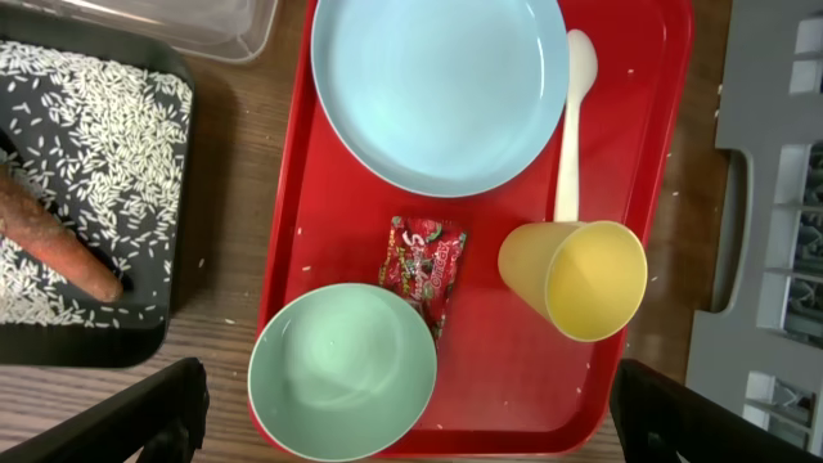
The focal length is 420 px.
If the two vertical halves of the frame changed places, would the carrot be found to the left of the centre line?
No

From the camera's point of view, which way should the gripper move to reach the carrot, left or right?
Left

